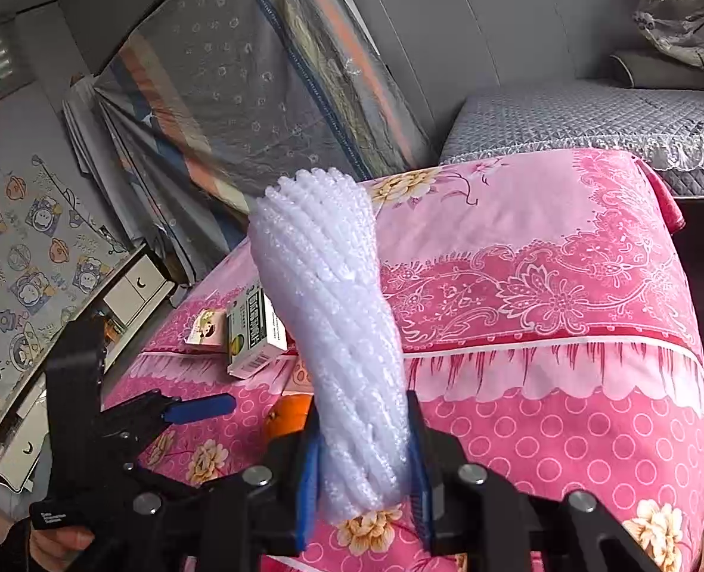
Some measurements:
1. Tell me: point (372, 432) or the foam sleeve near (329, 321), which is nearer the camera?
point (372, 432)
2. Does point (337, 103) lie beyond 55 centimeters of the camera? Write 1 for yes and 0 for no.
1
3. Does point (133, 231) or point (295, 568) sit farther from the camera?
point (133, 231)
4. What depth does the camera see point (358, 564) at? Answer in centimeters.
~16.4 centimeters
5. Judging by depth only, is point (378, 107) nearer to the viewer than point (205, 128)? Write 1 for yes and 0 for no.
1
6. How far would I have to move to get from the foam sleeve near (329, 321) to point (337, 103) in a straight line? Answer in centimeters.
~145.3 centimeters
